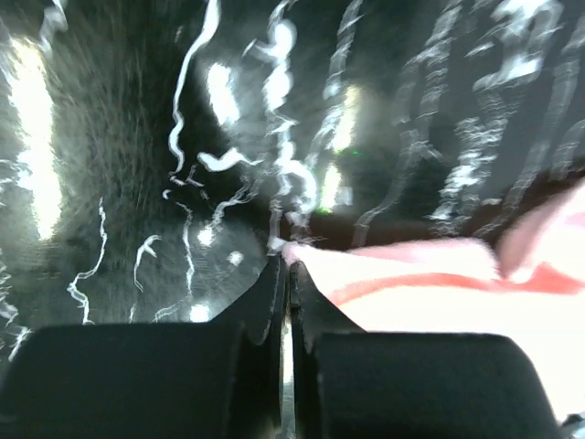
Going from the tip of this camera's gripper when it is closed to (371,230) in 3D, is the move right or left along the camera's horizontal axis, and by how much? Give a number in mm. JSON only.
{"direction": "right", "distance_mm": 43}

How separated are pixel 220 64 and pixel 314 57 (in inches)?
1.41

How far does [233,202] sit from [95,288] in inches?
2.66

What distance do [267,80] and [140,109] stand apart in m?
0.046

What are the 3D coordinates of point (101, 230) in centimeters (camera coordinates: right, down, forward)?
(-7.4, 0.3, 13.6)

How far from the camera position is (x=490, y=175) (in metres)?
0.201

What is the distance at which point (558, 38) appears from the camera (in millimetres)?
171

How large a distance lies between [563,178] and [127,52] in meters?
0.256

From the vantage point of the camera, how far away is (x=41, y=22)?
0.101 meters

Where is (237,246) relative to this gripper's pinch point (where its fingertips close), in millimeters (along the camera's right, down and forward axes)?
(-24, -9, 13)

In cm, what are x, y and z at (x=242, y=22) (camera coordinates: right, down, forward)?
(-1.7, -6.8, 12.0)

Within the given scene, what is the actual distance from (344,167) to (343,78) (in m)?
0.039

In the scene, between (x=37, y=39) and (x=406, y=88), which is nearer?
(x=37, y=39)

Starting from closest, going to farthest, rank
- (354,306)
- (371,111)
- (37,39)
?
(37,39), (371,111), (354,306)

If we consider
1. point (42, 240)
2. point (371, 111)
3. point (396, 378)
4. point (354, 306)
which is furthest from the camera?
point (354, 306)

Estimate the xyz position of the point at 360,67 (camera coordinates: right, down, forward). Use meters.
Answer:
(0.027, -0.062, 0.142)

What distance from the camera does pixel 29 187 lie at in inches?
4.73

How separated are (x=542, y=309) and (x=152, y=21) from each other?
0.884ft

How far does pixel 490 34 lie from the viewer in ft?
0.513

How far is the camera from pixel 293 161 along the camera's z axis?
0.152 metres

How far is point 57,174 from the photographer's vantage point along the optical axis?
0.398 ft

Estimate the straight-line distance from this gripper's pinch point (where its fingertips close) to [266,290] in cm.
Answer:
4.5

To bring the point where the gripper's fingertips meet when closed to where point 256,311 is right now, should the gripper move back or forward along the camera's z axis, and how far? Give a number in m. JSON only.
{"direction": "back", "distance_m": 0.061}

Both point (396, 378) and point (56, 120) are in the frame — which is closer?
point (396, 378)

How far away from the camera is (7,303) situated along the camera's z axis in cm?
13.7

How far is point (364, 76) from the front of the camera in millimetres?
145

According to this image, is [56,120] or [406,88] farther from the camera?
[406,88]
